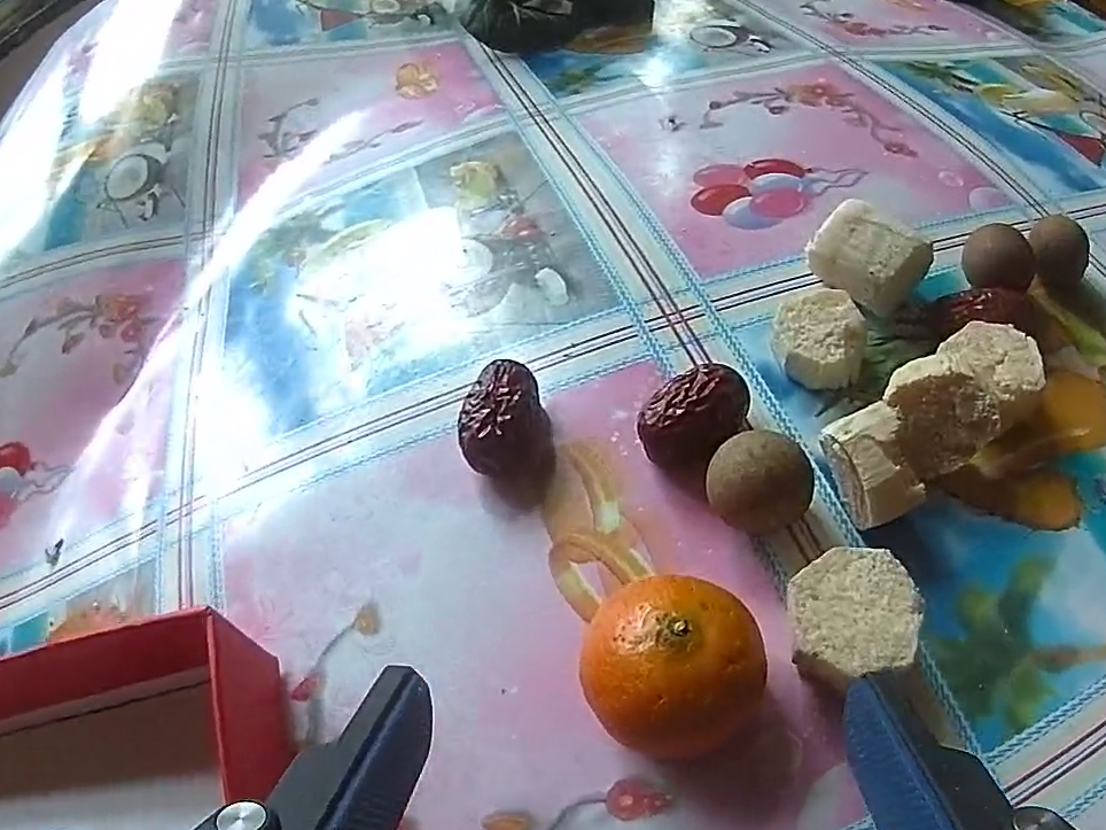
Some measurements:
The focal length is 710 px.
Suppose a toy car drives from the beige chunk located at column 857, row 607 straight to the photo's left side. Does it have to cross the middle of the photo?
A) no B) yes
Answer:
B
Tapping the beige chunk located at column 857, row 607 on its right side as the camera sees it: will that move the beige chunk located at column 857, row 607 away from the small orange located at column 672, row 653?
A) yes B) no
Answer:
B
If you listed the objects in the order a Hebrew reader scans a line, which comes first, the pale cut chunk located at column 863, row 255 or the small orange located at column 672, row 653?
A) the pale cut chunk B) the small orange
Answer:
A
